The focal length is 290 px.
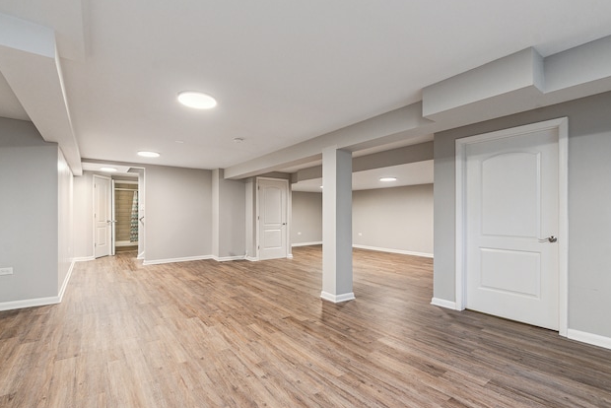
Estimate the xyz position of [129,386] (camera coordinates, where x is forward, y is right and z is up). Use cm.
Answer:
(209, -124, -129)

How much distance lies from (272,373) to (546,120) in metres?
3.42

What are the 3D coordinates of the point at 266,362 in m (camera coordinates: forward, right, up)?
(2.42, -0.32, -1.30)

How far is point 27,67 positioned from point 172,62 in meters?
0.88

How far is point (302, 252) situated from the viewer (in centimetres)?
903

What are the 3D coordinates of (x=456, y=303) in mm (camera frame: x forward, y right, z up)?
(3548, 1849, -1209)

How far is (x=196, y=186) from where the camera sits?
7.67m

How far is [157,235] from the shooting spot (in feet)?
23.2

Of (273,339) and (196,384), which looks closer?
(196,384)

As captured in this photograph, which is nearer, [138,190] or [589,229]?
[589,229]

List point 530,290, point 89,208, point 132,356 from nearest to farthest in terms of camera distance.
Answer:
point 132,356
point 530,290
point 89,208

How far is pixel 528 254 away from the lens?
304 cm

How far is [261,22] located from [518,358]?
318 centimetres

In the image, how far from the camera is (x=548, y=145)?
9.55 ft

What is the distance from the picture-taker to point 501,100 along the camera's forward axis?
2.34 meters

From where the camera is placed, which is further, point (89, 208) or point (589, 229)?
point (89, 208)

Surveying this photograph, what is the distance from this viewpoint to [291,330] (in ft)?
10.0

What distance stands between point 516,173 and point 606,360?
1.79m

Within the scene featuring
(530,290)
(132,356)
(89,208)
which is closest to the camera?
(132,356)

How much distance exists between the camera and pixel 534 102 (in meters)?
2.42

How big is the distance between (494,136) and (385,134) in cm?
121

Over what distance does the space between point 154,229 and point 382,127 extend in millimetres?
5994

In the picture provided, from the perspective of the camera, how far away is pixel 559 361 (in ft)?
7.60
